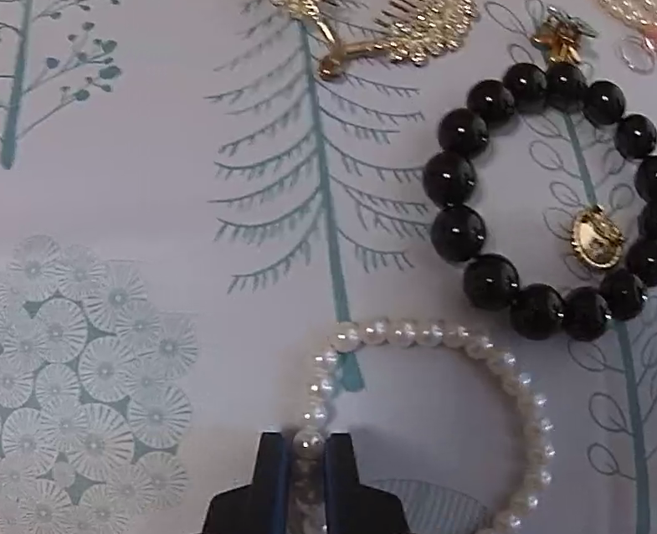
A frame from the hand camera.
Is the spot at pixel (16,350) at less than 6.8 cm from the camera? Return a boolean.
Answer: False
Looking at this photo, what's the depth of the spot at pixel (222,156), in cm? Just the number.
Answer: 14.2
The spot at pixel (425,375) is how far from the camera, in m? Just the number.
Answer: 0.131
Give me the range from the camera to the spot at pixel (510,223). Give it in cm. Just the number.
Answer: 14.2
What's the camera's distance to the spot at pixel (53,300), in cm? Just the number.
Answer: 13.0
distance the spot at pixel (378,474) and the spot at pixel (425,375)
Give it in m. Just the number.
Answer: 0.029
